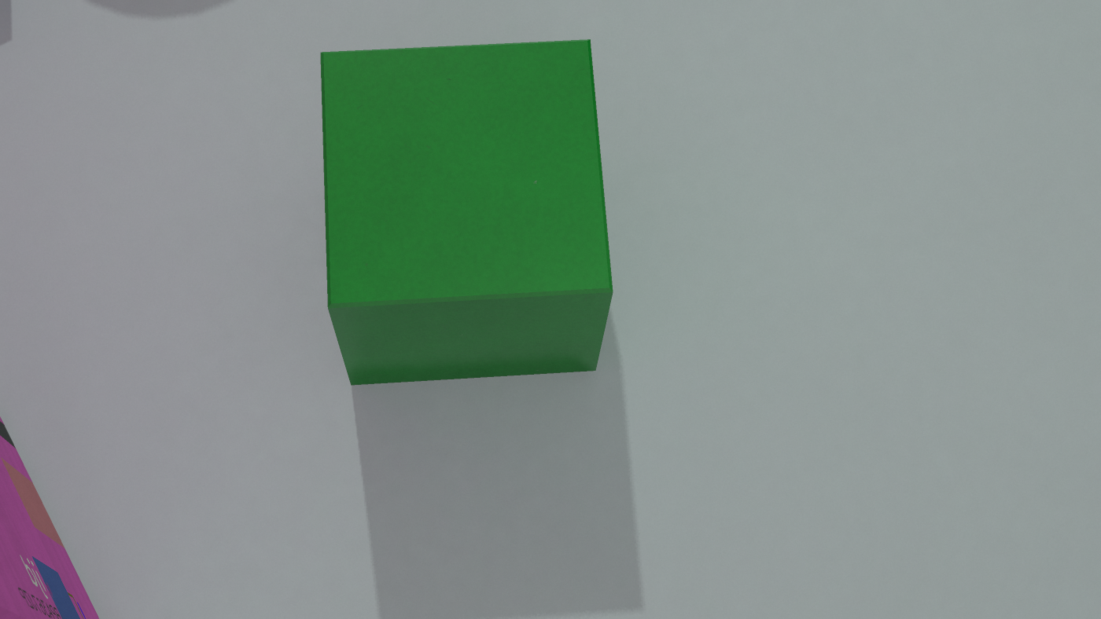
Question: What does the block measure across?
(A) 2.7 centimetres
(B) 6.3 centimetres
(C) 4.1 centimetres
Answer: (C)

